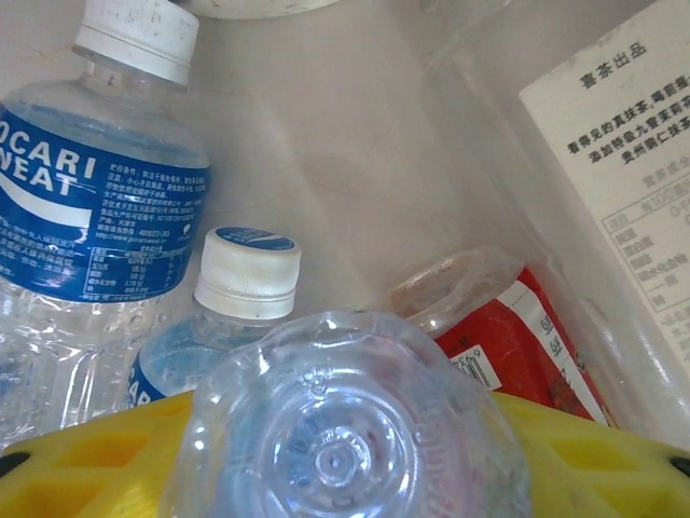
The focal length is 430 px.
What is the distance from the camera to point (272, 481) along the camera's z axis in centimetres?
6.2

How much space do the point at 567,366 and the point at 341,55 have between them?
0.118 m

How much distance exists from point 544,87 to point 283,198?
100mm

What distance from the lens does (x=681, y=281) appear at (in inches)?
3.29

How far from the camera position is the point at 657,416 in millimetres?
144

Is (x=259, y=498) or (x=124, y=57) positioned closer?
(x=259, y=498)

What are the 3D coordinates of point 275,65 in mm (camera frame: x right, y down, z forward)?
(-24, -69, 150)

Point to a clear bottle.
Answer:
(345, 410)

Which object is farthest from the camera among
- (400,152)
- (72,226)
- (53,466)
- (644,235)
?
(400,152)

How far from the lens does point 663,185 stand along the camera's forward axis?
81mm

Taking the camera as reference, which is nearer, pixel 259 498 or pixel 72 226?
pixel 259 498

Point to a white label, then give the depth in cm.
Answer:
(615, 119), 8.1 cm

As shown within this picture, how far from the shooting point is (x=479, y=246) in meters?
0.147

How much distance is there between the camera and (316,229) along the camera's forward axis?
0.159 m

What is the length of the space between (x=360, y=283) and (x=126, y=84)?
0.098 m

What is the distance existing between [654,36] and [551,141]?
0.079 ft

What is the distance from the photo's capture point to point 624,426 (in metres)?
0.147

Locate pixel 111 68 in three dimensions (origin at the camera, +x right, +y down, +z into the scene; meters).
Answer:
(-0.064, -0.053, 0.116)

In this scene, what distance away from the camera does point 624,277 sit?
0.087 metres
